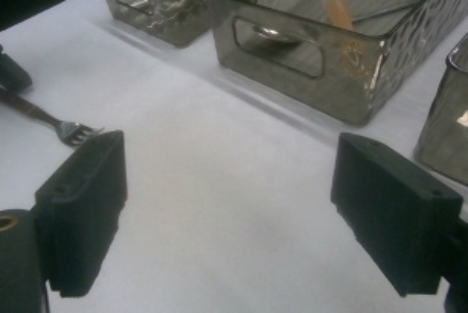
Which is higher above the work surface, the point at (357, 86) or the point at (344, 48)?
point at (344, 48)

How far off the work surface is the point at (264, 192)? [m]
0.000

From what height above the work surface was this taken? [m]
0.194

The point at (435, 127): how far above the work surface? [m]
0.036

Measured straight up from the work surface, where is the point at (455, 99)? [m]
0.060

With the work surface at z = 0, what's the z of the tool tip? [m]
0.107

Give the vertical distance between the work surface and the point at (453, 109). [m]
0.053

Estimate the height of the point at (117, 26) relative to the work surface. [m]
0.000

